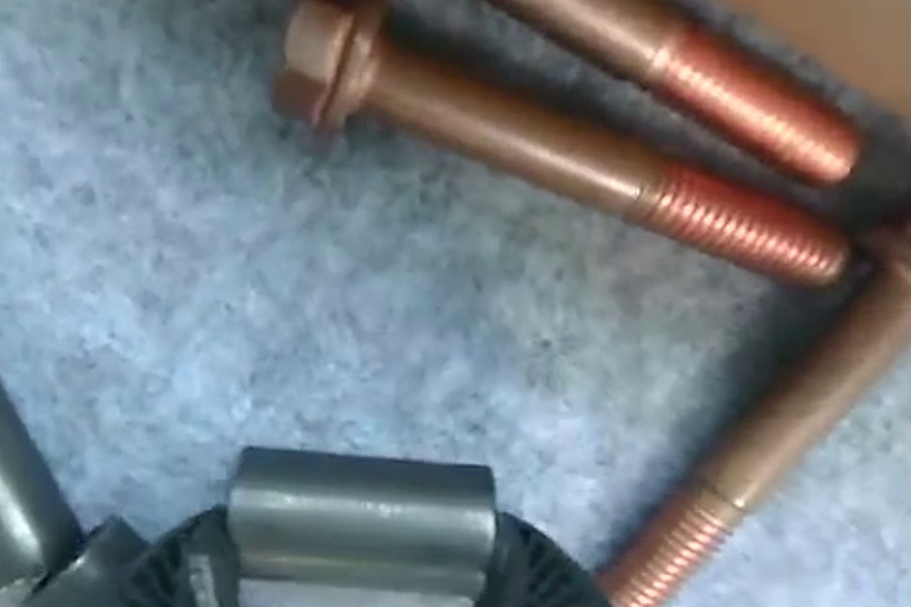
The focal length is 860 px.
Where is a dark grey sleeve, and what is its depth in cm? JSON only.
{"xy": [362, 516], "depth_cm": 10.4}
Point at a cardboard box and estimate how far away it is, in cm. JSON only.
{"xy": [908, 10], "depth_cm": 7.1}
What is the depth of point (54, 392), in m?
0.113
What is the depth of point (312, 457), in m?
0.112
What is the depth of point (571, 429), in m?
0.115
